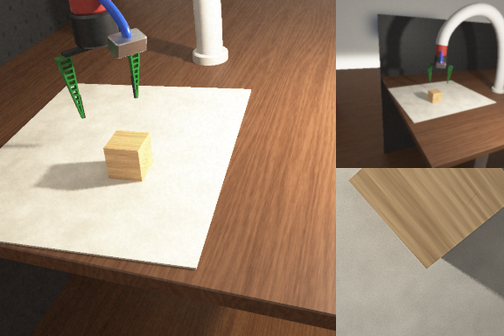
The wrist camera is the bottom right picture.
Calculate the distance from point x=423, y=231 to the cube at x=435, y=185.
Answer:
Roughly 0.9 inches.
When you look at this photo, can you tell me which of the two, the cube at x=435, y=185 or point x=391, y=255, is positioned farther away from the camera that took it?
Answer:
I'd go with point x=391, y=255.
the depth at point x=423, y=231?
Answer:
The camera is 5.9 inches from point x=423, y=231.
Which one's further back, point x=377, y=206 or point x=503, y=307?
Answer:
Point x=503, y=307 is further.
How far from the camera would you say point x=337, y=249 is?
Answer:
Depth: 8.2 inches.
